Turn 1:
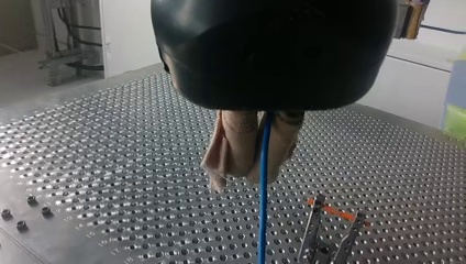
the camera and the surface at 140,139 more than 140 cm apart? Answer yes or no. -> no
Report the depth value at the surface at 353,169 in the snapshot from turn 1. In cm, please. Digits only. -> 57
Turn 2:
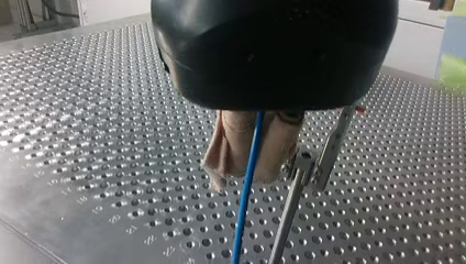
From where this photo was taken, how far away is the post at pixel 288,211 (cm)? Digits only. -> 22
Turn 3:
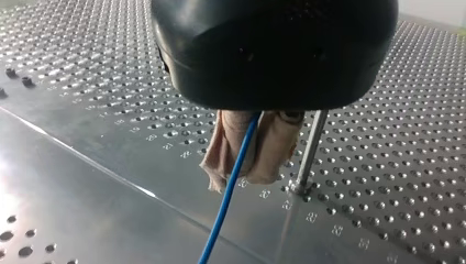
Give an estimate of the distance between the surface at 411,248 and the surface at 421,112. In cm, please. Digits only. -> 21
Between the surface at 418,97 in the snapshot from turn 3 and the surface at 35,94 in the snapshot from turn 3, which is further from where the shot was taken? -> surface at 418,97 in the snapshot from turn 3
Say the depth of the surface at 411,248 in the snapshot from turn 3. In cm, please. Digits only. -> 24
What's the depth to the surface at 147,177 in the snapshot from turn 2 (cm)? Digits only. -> 34
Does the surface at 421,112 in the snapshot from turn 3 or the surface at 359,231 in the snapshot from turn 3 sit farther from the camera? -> surface at 421,112 in the snapshot from turn 3
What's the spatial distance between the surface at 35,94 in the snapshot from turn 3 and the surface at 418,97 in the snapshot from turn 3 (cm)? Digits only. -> 45
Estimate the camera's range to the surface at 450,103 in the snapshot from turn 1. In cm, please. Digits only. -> 82
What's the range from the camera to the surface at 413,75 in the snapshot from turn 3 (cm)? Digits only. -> 48
